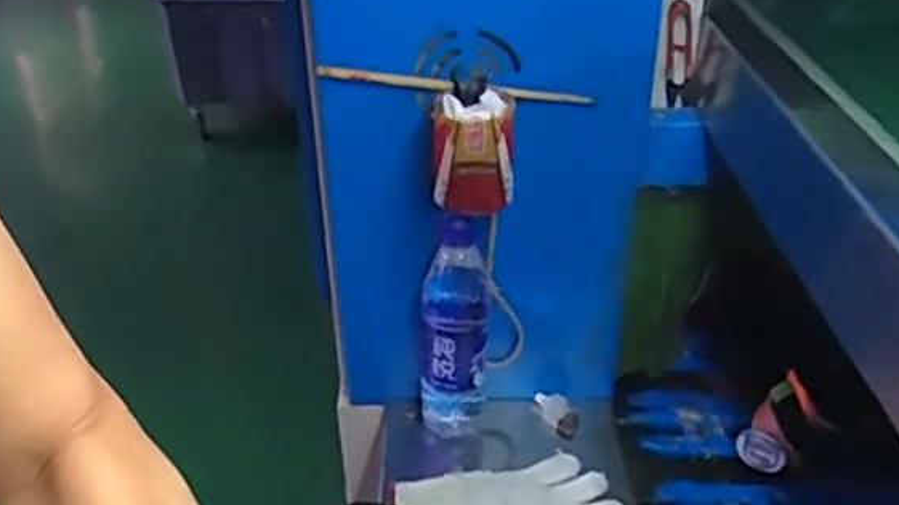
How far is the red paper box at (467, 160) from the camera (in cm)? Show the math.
Edges: (488, 87), (488, 216)
Real size ≈ 10.7 cm
Size in pixels = 216 - 87 = 129 px
Focal length ≈ 900 px
Distance = focal length × real size / size in pixels = 900 × 10.7 / 129 = 74.7 cm
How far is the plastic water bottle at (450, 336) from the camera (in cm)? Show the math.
Edges: (454, 215), (454, 429)
Real size ≈ 20.4 cm
Size in pixels = 429 - 215 = 214 px
Distance = focal length × real size / size in pixels = 900 × 20.4 / 214 = 85.8 cm
